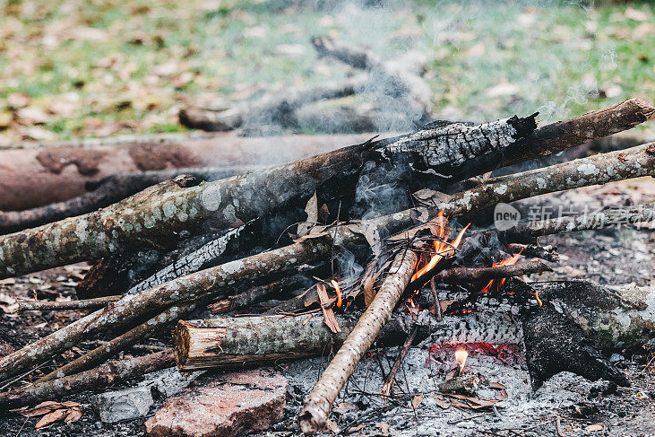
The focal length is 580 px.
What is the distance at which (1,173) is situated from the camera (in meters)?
4.44

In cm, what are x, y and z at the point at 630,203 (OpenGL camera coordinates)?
(224, 11, -431)

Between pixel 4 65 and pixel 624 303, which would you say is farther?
pixel 4 65

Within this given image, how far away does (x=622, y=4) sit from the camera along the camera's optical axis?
805 cm

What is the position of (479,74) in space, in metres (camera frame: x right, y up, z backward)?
(1.78, 1.67, -6.80)

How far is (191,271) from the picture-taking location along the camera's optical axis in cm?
307

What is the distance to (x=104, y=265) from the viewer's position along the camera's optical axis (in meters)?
3.43

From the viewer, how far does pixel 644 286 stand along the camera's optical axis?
11.3 ft

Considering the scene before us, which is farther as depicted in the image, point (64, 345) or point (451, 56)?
point (451, 56)

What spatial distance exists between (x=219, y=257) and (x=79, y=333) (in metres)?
0.76

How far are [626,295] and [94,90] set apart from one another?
20.5 ft

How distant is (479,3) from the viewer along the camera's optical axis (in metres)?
8.65

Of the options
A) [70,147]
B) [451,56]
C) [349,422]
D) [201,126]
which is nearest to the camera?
[349,422]

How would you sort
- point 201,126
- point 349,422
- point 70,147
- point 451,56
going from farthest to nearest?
point 451,56
point 201,126
point 70,147
point 349,422

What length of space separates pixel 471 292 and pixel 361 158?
85 cm

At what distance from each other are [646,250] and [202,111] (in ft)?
13.1

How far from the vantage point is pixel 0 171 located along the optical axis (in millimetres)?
4446

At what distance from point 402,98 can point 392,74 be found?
32 centimetres

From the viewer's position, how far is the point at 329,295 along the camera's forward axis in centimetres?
282

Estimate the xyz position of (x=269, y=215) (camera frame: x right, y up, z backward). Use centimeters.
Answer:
(-31, 1, -309)

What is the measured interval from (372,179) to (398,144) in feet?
0.70

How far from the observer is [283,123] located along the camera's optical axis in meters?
5.52

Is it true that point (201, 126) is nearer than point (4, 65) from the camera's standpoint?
Yes
